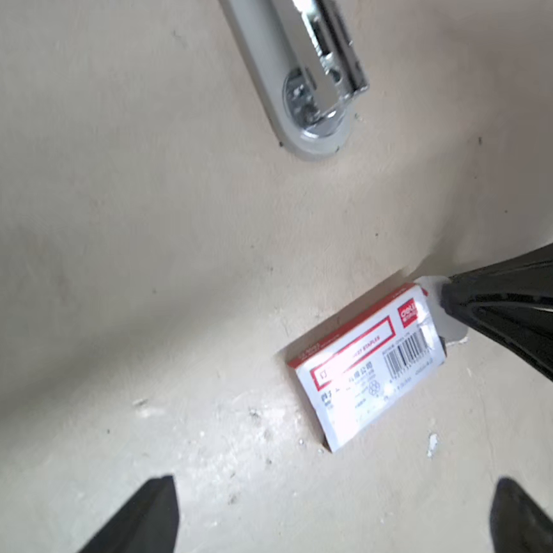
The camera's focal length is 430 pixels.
<question>Am I right that the box is wider than 2 centimeters? Return a boolean.</question>
<answer>true</answer>
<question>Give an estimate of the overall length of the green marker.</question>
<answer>I can't tell, because I don't see any green marker.</answer>
